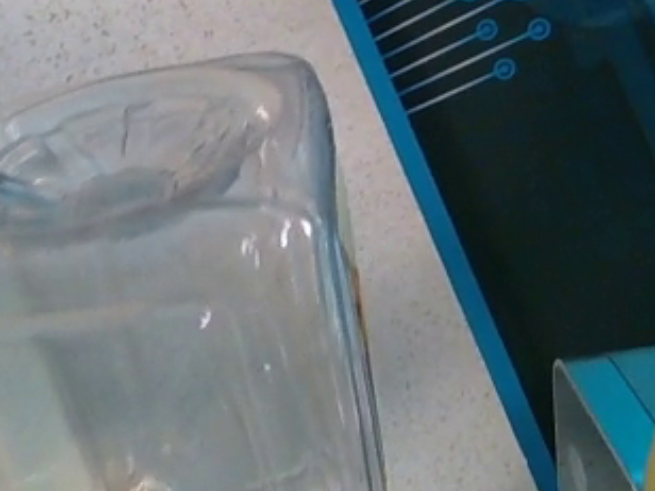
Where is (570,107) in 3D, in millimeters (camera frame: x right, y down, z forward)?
(195, -113, 688)

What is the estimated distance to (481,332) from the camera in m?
0.729

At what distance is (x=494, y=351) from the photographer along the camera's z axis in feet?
2.410

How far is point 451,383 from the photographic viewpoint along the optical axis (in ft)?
2.102

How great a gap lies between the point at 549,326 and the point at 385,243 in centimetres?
19.3

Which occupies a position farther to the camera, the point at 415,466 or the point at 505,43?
the point at 505,43

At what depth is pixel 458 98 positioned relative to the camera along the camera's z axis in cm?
73.0

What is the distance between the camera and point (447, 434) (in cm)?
61.0

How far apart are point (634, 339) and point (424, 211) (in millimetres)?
193

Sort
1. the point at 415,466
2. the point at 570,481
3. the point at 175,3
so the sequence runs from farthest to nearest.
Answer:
1. the point at 415,466
2. the point at 175,3
3. the point at 570,481

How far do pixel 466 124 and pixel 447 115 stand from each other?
0.019 m

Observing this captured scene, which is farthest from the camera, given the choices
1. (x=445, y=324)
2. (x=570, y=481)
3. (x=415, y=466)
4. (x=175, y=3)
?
(x=445, y=324)

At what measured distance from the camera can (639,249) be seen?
0.692m

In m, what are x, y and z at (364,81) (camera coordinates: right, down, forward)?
(0.031, -0.137, 0.691)

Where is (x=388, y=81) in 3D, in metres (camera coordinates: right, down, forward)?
(0.054, -0.147, 0.742)

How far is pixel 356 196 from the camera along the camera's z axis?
615 millimetres

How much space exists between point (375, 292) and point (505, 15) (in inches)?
10.69

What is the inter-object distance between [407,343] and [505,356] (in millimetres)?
174

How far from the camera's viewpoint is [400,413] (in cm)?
56.9

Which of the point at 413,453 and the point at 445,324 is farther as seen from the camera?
the point at 445,324

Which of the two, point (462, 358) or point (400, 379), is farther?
point (462, 358)

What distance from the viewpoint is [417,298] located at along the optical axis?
0.641 m

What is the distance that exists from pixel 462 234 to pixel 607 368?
1.935 ft
